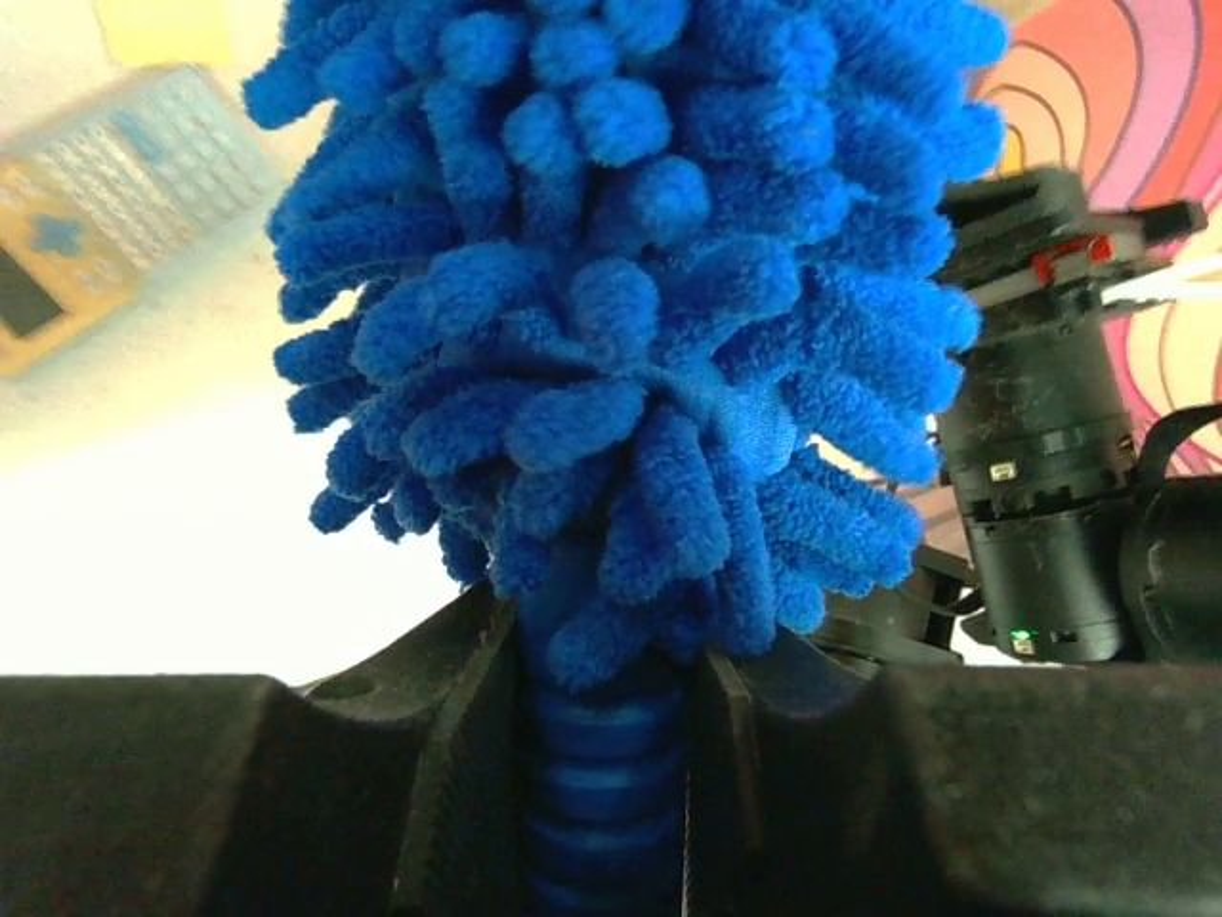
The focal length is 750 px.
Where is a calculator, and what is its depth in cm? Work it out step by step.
Position in the image: (138, 182)
Endpoints: (51, 124), (149, 288)
Size in the image = sqrt((149 - 51)^2 + (288 - 124)^2) = 191 px
Physical size ≈ 8.3 cm
Depth = focal length * physical size / size in the image = 750 * 8.3 / 191 = 32.6 cm
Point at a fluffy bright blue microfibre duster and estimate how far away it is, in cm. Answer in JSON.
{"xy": [638, 234], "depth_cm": 8.8}
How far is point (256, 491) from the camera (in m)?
0.382
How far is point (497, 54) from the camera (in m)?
0.084
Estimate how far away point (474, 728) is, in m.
0.072
